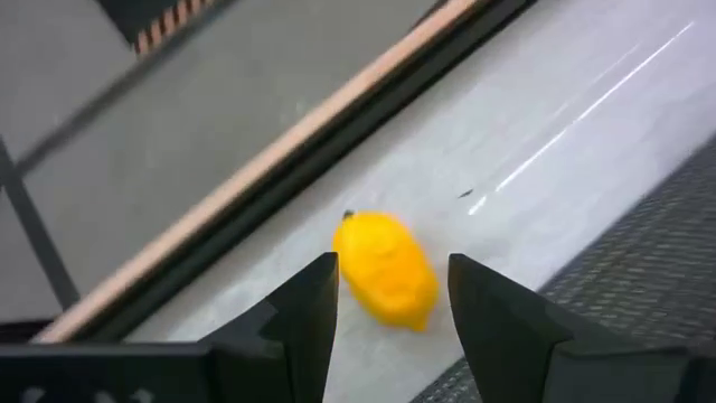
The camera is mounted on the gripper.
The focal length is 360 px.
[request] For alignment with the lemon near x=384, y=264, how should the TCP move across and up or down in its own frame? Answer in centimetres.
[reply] 0.2 to the right, 3.9 down
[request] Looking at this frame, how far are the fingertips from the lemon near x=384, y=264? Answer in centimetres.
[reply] 8.2
